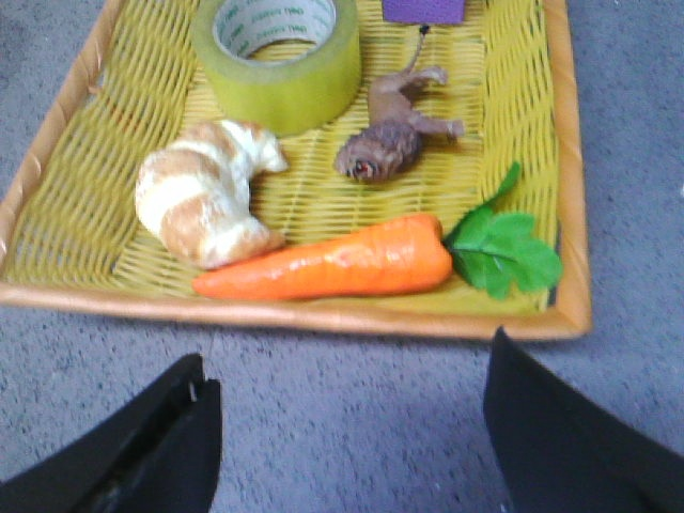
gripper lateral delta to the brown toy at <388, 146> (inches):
right 1.0
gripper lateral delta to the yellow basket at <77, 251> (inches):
left 5.9
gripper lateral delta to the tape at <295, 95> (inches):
left 1.3
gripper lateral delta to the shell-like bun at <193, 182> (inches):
left 3.3
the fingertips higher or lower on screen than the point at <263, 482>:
higher
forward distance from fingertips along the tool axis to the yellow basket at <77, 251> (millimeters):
178
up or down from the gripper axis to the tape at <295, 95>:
up
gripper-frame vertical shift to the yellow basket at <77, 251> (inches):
down 1.5
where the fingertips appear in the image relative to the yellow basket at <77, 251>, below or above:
below
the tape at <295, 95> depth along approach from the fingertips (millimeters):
246
